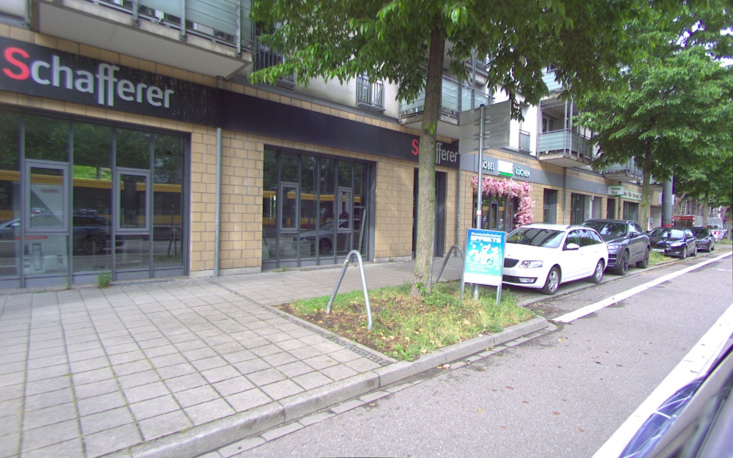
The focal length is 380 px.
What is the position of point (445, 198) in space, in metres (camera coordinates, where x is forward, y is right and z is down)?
(13.60, 3.02, -0.89)

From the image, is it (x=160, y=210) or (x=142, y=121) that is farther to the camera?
(x=160, y=210)

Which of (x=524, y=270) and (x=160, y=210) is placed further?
(x=160, y=210)

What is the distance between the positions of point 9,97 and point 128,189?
942cm

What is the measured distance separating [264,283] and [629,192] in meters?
28.7

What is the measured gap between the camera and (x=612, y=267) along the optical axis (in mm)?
11341

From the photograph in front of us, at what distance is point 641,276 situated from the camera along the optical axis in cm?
1122

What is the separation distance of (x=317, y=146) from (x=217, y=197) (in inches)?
117

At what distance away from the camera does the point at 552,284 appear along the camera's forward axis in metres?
8.14

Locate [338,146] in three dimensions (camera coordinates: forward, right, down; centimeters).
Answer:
(1020, -61, -203)

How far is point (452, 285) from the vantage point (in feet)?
26.0

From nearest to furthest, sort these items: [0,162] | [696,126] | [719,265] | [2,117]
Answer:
1. [2,117]
2. [0,162]
3. [719,265]
4. [696,126]

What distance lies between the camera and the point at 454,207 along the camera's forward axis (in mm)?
13826

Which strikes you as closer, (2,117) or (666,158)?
(2,117)

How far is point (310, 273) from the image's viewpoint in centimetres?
897

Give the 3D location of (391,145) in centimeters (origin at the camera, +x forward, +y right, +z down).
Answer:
(1139, 90, -230)

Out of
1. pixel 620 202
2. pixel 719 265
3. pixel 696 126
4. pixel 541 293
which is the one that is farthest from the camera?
pixel 620 202

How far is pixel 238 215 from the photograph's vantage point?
339 inches

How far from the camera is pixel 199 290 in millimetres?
6730

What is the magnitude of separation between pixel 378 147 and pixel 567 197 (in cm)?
1369

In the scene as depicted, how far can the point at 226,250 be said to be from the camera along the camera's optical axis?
8.44 meters

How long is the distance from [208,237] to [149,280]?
138 cm

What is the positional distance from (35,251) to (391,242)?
8.57 meters
